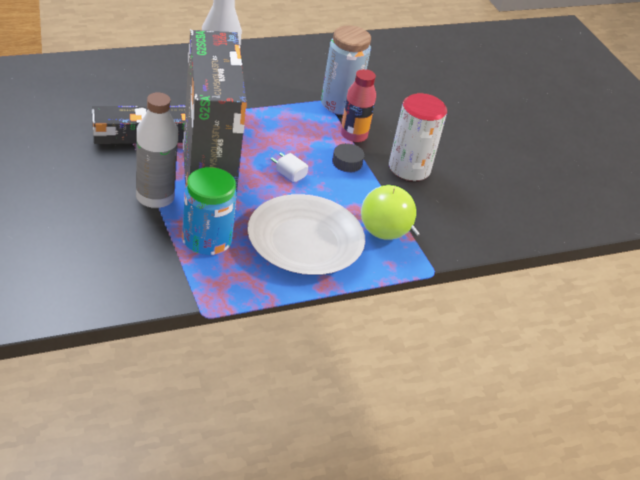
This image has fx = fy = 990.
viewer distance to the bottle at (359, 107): 153 cm
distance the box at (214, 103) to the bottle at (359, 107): 34 cm
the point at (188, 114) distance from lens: 138 cm
